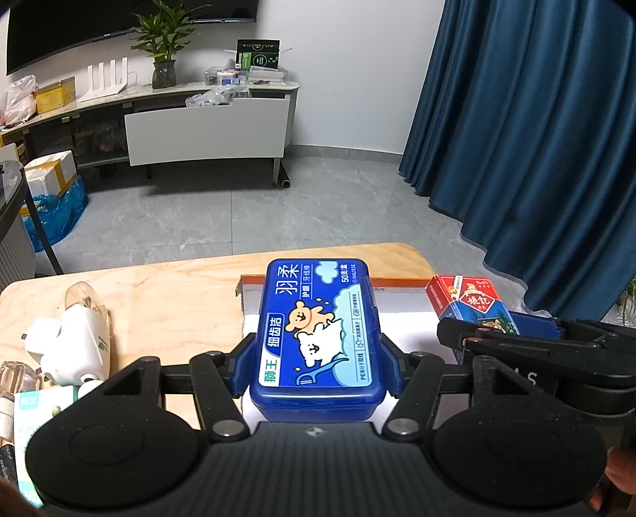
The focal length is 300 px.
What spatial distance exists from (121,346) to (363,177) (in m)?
1.460

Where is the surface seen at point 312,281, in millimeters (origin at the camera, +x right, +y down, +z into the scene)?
(-3, 5, 155)

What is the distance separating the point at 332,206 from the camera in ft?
4.002

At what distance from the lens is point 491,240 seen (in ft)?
3.538

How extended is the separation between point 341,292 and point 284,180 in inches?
46.84

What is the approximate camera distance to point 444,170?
1.237 meters

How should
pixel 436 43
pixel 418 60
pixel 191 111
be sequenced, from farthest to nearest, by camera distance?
pixel 418 60, pixel 436 43, pixel 191 111

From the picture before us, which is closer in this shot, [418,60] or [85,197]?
[85,197]

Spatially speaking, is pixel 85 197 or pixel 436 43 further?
pixel 436 43

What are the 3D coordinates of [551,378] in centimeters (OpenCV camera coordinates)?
(9.7, 4.4, 8.8)

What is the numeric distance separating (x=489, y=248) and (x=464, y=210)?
28.1 cm

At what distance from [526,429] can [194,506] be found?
0.070 m

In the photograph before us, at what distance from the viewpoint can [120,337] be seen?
0.738 ft

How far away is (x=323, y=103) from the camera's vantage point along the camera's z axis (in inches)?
53.83

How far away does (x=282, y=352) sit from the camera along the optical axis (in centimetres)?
12.5

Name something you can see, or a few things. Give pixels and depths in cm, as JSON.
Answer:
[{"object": "grey tiled floor", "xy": [223, 214], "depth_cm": 105.9}, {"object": "white plug", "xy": [72, 346], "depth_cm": 15.9}, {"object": "white wall", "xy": [349, 72], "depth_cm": 125.2}, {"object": "blue case", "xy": [318, 334], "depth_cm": 13.1}, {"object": "wooden worktop", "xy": [167, 289], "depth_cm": 27.7}]

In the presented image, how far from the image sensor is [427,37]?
1.108m

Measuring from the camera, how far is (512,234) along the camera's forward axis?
3.067 ft
